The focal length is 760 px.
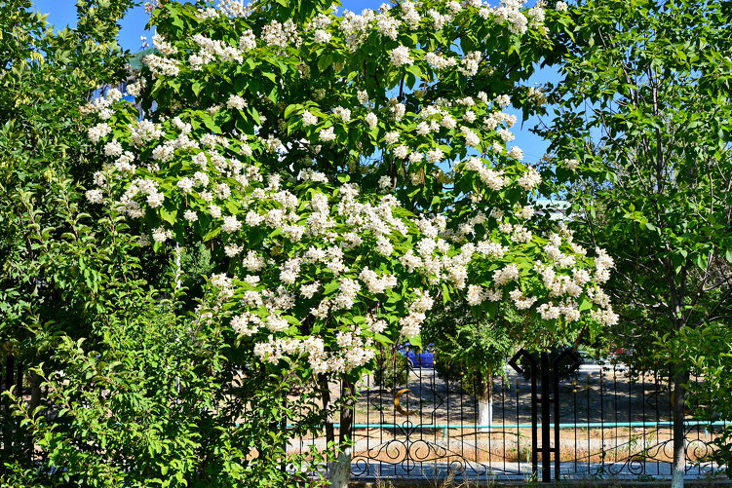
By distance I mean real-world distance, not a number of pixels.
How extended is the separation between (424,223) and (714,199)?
241 centimetres

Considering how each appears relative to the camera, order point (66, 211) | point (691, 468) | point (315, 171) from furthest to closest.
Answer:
1. point (691, 468)
2. point (315, 171)
3. point (66, 211)

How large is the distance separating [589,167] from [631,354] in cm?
658

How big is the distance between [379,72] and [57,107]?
9.03 feet

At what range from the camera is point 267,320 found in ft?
17.1

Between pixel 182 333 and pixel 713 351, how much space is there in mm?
3756

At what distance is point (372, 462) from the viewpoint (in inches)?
415

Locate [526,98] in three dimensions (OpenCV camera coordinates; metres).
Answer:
(1.51, -1.37, 7.31)

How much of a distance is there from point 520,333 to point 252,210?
9.60ft

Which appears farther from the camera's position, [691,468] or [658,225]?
[691,468]

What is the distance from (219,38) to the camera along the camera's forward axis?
6.99 m

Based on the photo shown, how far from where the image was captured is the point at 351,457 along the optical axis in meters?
6.83

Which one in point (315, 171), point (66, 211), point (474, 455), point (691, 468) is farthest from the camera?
point (474, 455)

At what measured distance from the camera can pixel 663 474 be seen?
9.69m

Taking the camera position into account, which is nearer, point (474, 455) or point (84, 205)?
point (84, 205)

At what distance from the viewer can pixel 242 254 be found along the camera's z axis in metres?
6.08

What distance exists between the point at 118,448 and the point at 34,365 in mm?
1573

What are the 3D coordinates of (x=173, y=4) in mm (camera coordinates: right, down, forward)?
(-1770, -2202, 6944)

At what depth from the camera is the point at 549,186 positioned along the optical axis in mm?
6713

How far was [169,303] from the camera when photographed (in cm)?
539

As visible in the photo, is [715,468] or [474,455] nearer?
[715,468]

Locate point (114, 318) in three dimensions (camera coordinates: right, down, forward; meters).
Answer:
(-1.78, 0.52, 5.22)

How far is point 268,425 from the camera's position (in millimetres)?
5438
